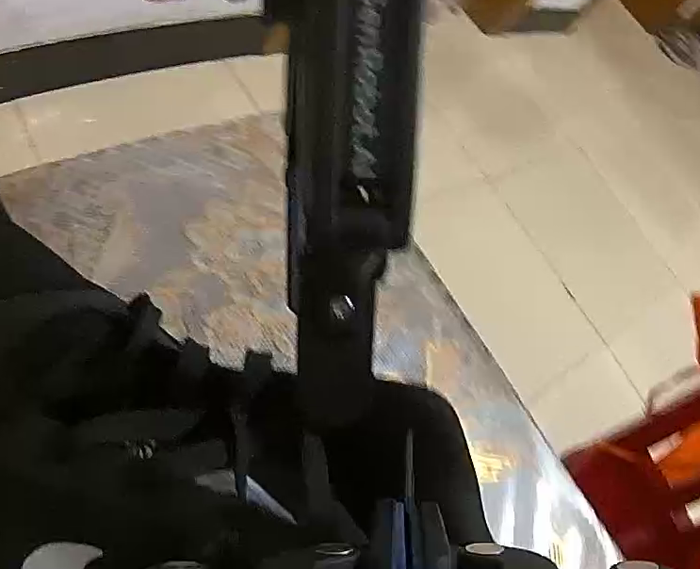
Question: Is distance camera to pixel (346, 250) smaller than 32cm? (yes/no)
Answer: Yes

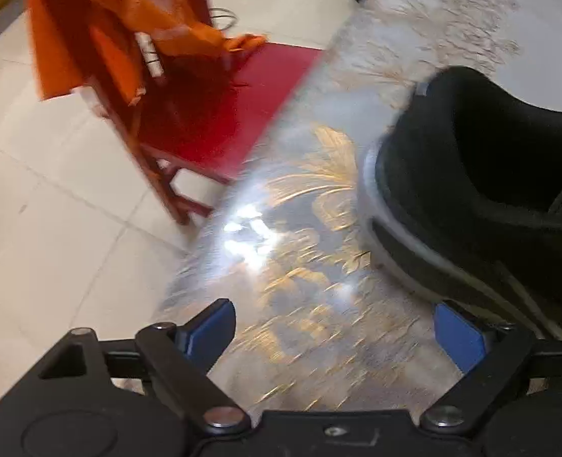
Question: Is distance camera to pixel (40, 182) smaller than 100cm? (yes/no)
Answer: No

